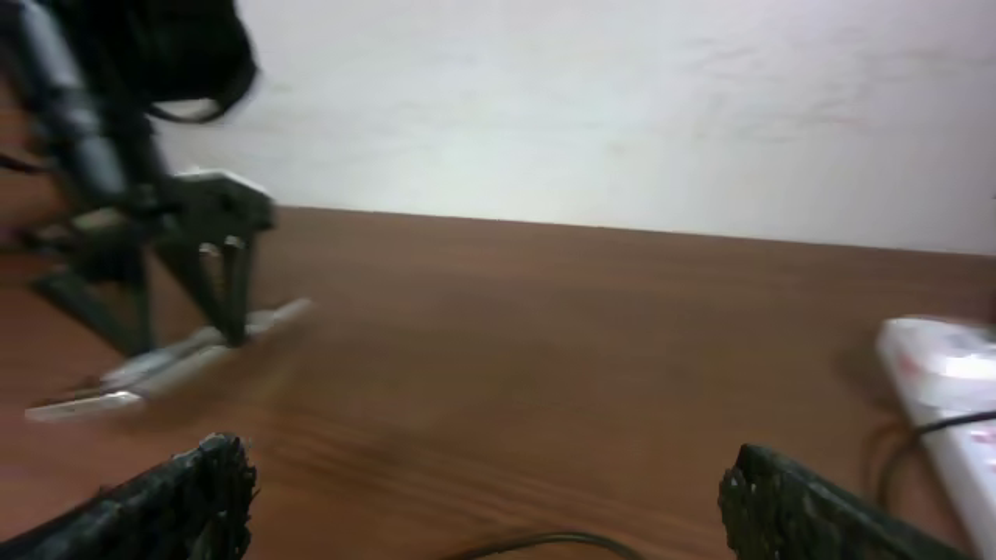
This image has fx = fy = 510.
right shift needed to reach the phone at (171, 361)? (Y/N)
N
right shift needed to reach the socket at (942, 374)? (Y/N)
Y
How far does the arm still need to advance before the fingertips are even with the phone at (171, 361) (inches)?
For the fingertips to be even with the phone at (171, 361), the arm must advance 6.4 inches.
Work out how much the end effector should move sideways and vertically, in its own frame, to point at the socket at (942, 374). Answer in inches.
Aligning the claw with the socket at (942, 374) in gripper coordinates takes 10.1 inches to the right and 3.9 inches down.
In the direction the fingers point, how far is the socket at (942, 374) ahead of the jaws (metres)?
Depth-wise, along the approach, the socket at (942, 374) lies in front of the fingers by 0.169 metres.
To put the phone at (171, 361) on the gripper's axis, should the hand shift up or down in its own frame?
For pointing at the phone at (171, 361), the required vertical shift in the end effector's frame is down.
